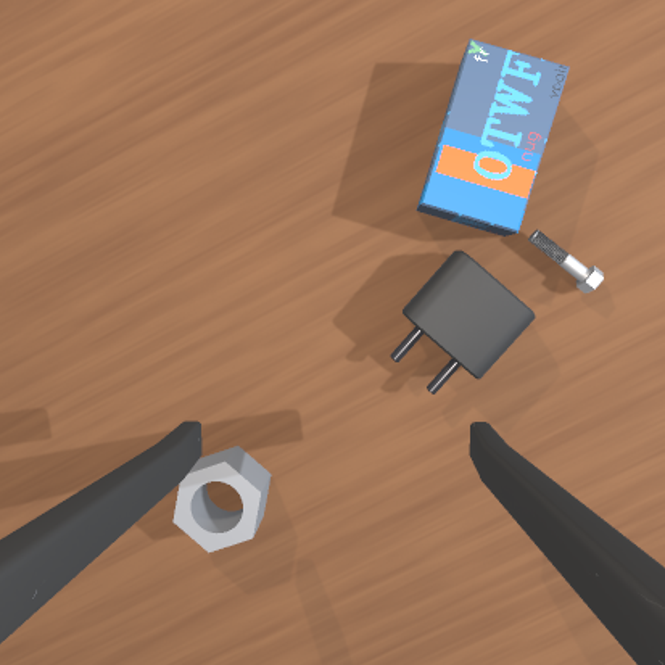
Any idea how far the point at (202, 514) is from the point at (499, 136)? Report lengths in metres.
0.186 m
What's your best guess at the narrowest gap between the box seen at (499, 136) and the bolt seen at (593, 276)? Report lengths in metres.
0.009 m
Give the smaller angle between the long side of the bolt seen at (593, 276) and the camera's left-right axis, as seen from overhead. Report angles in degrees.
38 degrees
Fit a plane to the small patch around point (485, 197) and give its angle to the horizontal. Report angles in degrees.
0 degrees
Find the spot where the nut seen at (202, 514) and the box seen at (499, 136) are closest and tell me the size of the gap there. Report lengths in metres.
0.123 m
